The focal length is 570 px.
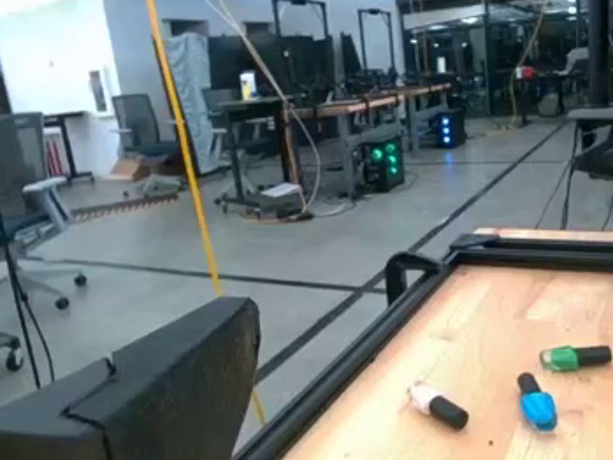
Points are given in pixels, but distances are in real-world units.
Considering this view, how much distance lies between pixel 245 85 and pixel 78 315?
2.342 metres

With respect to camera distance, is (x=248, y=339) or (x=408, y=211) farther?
(x=408, y=211)

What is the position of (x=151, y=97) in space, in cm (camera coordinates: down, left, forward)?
(-146.0, 167.0, 648.9)

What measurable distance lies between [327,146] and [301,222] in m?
1.235

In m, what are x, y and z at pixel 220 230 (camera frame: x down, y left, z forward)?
(0.002, 0.643, 4.512)

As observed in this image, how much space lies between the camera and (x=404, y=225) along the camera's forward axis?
156.07 inches

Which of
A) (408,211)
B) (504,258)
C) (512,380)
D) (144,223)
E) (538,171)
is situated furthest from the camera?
(144,223)

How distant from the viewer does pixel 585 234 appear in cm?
79.2

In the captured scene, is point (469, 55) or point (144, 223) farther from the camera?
point (469, 55)

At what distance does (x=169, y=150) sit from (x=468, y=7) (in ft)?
11.438

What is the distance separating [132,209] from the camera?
5616mm

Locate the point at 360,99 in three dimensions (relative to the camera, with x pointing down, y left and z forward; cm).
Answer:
(-123.4, -51.7, 531.3)

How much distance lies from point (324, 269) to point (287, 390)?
48.31 inches

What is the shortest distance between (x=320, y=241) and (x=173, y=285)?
986 millimetres

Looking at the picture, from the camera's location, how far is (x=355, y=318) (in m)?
2.668

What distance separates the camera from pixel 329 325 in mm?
2652

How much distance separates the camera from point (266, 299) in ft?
10.122

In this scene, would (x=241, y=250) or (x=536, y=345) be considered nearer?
(x=536, y=345)

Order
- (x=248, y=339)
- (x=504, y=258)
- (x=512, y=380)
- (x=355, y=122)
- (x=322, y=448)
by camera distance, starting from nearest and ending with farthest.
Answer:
(x=248, y=339), (x=322, y=448), (x=512, y=380), (x=504, y=258), (x=355, y=122)

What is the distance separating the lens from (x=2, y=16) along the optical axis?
6.481 m

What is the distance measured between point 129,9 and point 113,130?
1313mm

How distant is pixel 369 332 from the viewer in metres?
0.590

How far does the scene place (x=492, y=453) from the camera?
0.406m
